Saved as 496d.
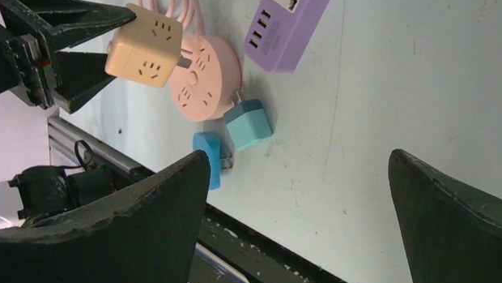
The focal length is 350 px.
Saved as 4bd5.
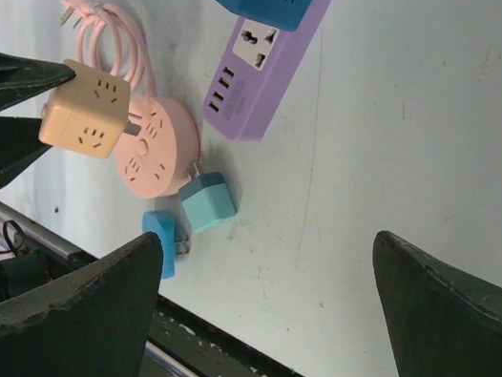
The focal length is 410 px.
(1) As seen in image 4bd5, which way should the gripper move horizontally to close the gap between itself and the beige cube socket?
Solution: left
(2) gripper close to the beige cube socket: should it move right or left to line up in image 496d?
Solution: left
